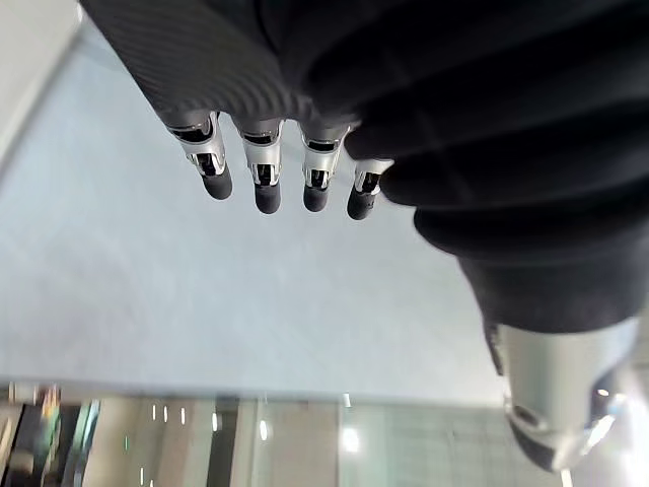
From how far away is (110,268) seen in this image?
0.468 metres

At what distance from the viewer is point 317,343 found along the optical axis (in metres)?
0.650

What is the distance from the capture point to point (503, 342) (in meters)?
0.106

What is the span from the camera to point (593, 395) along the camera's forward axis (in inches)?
4.02

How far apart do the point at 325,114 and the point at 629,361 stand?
0.121 metres

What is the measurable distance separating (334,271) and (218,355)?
13.23 inches

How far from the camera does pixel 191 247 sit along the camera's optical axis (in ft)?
1.827

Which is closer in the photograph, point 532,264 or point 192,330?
point 532,264

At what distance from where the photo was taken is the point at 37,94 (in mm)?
500

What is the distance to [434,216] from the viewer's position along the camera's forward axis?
0.075 metres

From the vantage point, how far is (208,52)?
7.0cm

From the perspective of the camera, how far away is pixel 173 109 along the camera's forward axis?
9.4 cm

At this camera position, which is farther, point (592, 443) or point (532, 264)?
point (592, 443)

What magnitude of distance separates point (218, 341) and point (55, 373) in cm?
20.8

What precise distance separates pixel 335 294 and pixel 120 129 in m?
0.539

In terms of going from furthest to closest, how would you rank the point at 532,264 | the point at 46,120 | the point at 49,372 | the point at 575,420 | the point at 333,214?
1. the point at 333,214
2. the point at 46,120
3. the point at 49,372
4. the point at 575,420
5. the point at 532,264

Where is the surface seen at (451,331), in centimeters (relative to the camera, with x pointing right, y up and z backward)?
(37.7, -24.9, -97.1)

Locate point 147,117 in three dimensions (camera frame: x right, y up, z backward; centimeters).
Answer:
(-36.6, 26.7, -60.6)

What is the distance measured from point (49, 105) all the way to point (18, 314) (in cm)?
35.2

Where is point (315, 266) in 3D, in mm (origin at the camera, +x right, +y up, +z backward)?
(-40, -33, -727)

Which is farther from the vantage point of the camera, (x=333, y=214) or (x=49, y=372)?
(x=333, y=214)

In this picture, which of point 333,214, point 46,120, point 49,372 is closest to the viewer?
point 49,372

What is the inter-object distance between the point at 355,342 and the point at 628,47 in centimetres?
71.0
